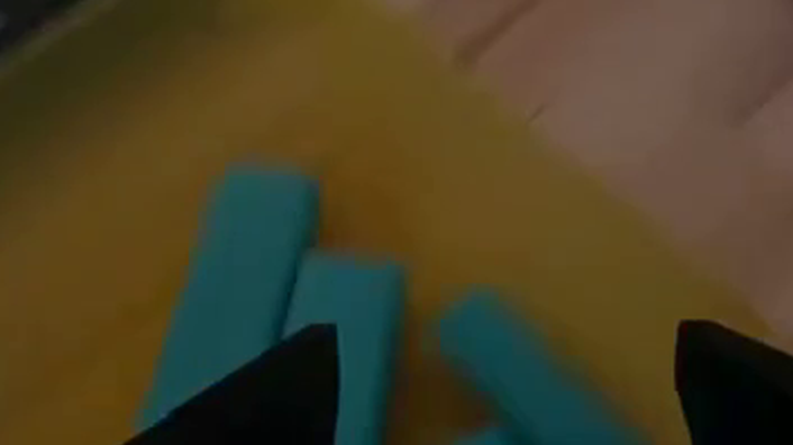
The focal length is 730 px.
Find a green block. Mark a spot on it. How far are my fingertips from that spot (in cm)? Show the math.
Where the fingertips would meet: at (512, 354), depth ≈ 11.0 cm
Green block: at (263, 212), depth ≈ 16.4 cm
Ahead = object depth - fingertip depth = 16.4 - 11.0 = 5.4 cm
Right of the fingertips ≈ -5.1 cm
Down from the fingertips ≈ -2.2 cm
Total distance = √(ahead² + right² + down²) = √(5.4² + (-5.1)² + (-2.2)²) = 7.7 cm
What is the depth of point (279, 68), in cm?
20.3
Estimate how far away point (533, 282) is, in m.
0.173
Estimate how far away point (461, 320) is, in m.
0.158
